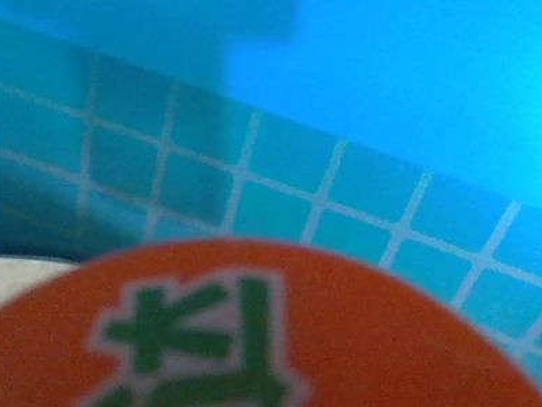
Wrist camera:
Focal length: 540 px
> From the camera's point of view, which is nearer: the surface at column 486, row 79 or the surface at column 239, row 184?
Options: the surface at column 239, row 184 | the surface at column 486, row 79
the surface at column 486, row 79
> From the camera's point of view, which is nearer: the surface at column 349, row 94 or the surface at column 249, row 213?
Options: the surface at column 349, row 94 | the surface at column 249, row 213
the surface at column 349, row 94
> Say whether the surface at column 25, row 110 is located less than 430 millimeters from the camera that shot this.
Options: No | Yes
Yes
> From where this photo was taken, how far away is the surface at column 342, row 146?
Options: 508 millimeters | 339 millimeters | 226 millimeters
226 millimeters
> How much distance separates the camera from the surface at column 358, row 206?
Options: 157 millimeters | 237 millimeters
237 millimeters
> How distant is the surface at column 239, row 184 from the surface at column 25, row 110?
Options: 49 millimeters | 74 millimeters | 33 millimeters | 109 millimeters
109 millimeters
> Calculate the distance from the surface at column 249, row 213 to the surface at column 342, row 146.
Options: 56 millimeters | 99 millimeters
56 millimeters
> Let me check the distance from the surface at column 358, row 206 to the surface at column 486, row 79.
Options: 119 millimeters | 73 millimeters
73 millimeters
